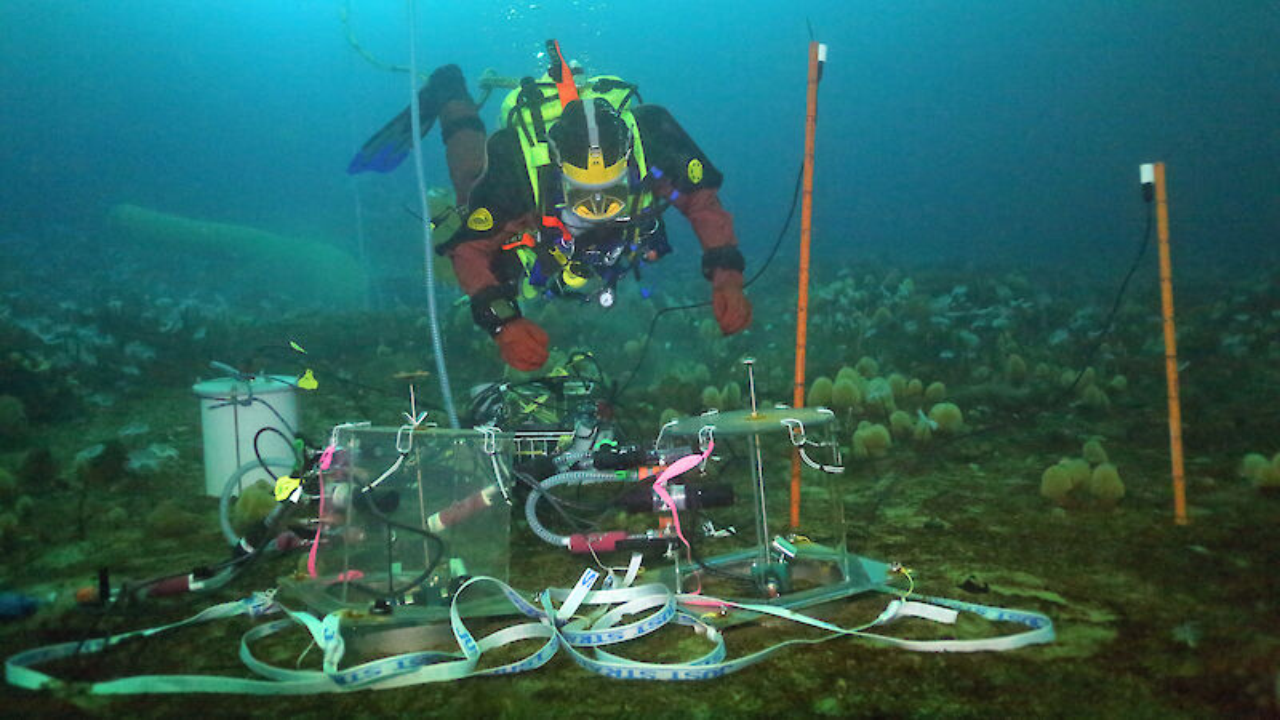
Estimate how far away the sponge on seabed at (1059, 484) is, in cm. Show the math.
Opposite edges: (1058, 462), (1058, 501)
True size ≈ 22.6 cm
Apparent size = 501 - 462 = 39 px
Focal length ≈ 710 px
Distance = focal length * true size / apparent size = 710 * 22.6 / 39 = 411.4 cm
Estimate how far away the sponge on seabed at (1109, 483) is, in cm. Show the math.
Opposite edges: (1107, 462), (1107, 503)
True size ≈ 22.9 cm
Apparent size = 503 - 462 = 41 px
Distance = focal length * true size / apparent size = 710 * 22.9 / 41 = 396.6 cm
